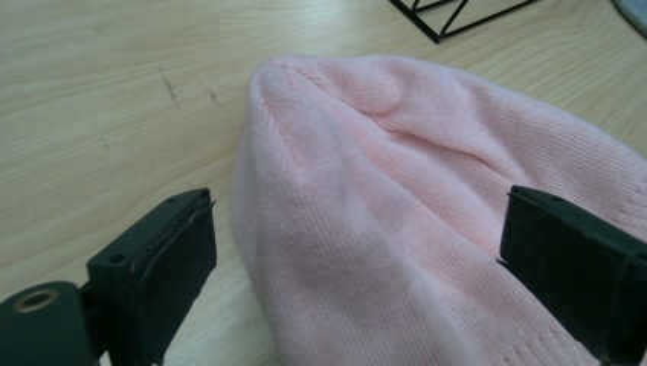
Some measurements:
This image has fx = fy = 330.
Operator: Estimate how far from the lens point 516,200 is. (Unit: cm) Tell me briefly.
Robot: Depth: 8.8 centimetres.
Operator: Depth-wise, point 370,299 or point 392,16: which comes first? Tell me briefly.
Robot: Going with point 370,299.
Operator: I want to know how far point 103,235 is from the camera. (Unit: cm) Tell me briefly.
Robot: 15.4 centimetres or so.
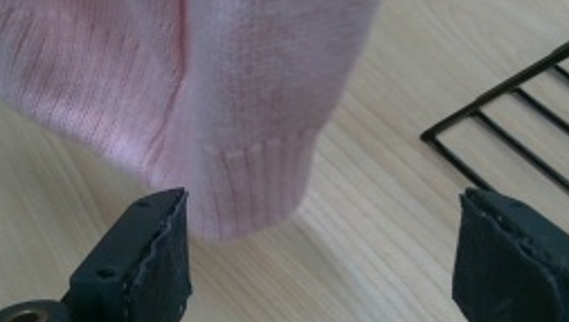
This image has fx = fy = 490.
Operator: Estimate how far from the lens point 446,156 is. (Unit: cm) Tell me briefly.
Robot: Depth: 24.2 centimetres.
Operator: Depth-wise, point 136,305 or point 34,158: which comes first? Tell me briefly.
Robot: Going with point 136,305.
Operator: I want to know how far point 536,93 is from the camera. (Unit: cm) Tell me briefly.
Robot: 26.9 centimetres or so.
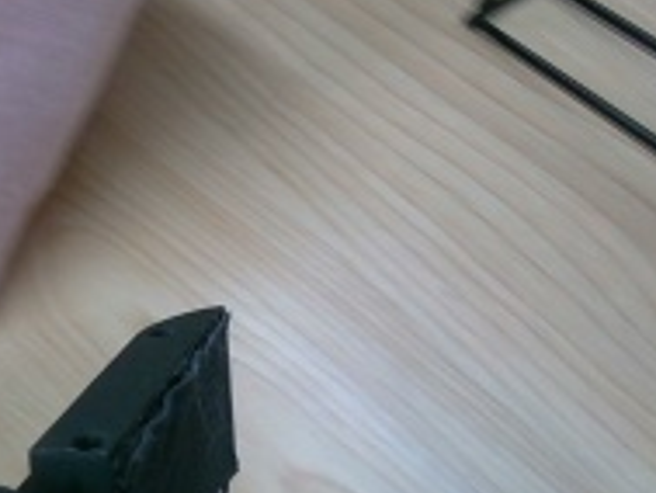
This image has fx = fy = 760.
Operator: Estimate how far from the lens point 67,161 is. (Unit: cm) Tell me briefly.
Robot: Depth: 23.1 centimetres.
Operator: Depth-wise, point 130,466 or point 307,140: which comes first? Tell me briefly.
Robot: Going with point 130,466.
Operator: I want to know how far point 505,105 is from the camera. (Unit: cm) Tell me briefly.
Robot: 22.4 centimetres or so.
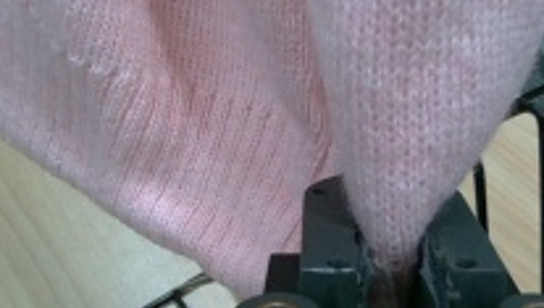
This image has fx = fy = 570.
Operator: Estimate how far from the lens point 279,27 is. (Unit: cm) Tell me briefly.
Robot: Depth: 10.1 centimetres.
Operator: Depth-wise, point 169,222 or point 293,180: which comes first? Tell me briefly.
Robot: Going with point 293,180.
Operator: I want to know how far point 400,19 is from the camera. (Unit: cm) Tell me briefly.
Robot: 7.3 centimetres or so.
